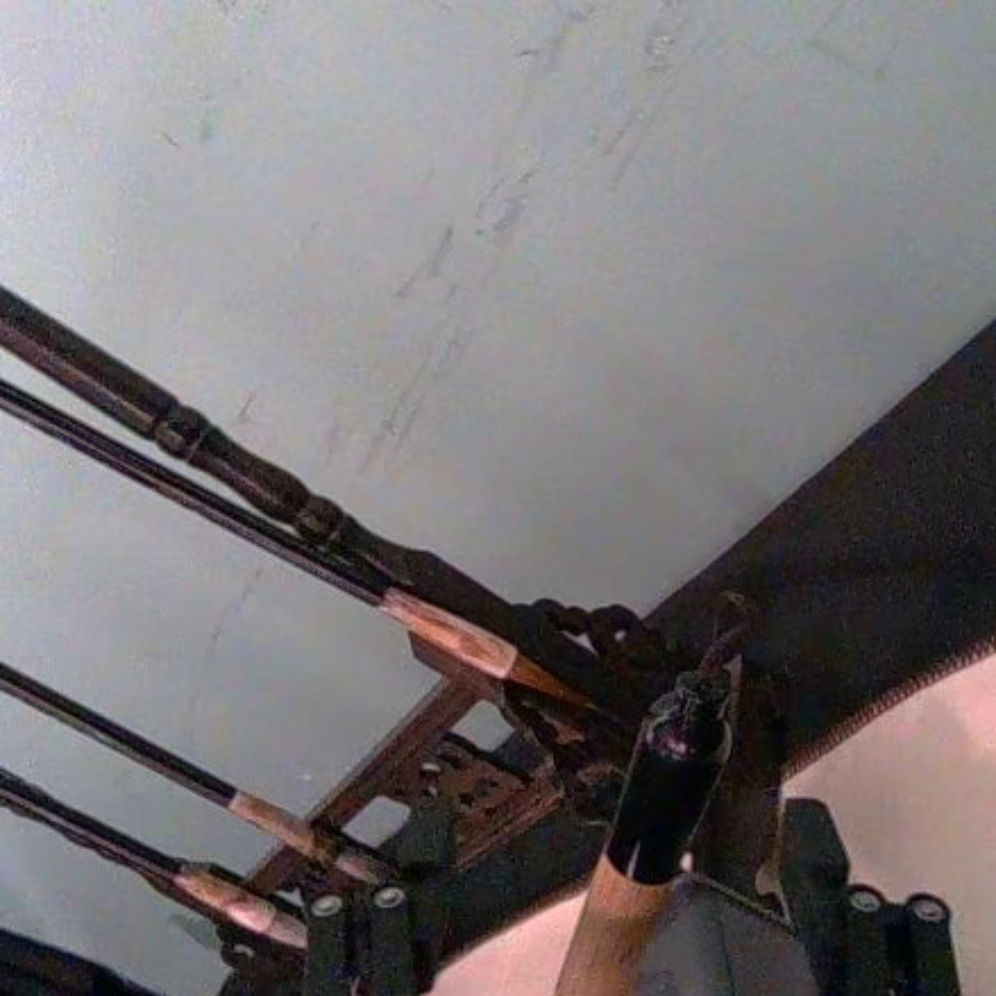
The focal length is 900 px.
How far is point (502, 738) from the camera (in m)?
0.54
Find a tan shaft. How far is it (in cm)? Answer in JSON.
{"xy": [620, 917], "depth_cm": 14.3}
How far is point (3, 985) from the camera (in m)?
0.90
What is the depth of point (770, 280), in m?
0.34
